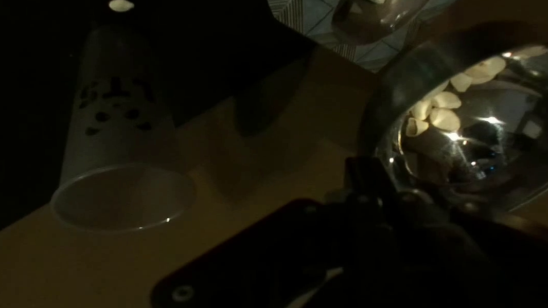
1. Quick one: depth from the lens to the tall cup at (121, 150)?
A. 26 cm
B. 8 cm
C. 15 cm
A
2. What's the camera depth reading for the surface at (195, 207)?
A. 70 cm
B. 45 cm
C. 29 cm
B
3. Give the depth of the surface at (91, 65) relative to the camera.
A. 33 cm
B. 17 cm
A
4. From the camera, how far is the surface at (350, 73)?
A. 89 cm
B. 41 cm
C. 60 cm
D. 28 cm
B
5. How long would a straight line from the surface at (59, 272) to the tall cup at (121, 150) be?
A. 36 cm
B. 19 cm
A
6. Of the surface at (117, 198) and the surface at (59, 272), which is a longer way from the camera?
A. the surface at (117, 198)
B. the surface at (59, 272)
B
